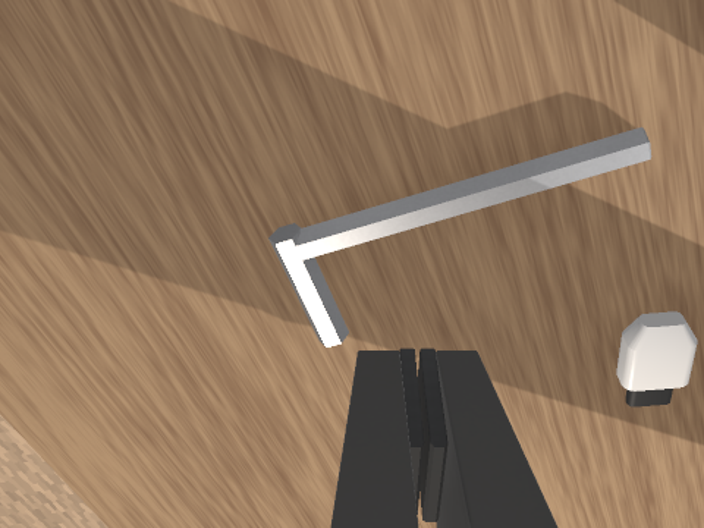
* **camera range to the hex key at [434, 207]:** 15.2 centimeters
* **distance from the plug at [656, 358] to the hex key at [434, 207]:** 7.3 centimeters
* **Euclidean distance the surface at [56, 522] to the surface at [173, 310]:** 129.7 centimeters
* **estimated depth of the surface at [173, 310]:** 17.8 centimeters
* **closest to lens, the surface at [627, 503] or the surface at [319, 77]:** the surface at [319, 77]
